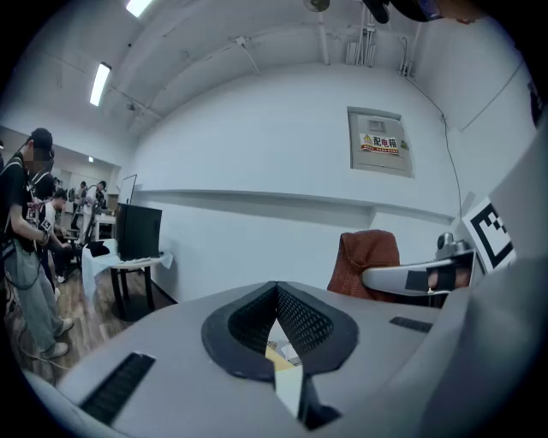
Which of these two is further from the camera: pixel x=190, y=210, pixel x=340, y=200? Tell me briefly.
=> Pixel x=190, y=210, I'd say.
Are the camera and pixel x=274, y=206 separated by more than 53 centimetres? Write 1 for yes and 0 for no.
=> 1
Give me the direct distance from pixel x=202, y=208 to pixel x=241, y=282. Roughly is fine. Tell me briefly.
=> I'd say 86 centimetres.
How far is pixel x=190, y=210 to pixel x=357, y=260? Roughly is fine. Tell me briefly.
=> About 161 centimetres, straight-line.
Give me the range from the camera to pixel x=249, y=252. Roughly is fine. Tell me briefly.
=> 105 centimetres or so.
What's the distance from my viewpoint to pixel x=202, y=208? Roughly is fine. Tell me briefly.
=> Looks like 128 centimetres.
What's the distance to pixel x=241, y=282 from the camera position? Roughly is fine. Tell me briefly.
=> It's 104 centimetres away.
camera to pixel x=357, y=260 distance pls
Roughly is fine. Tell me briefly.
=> About 14 centimetres.
